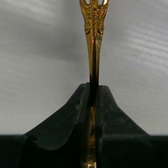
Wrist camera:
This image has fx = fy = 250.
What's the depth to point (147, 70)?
around 6.6 inches
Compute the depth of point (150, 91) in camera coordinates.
around 7.0 inches
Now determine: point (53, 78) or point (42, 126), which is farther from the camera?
point (53, 78)
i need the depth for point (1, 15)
around 5.9 inches
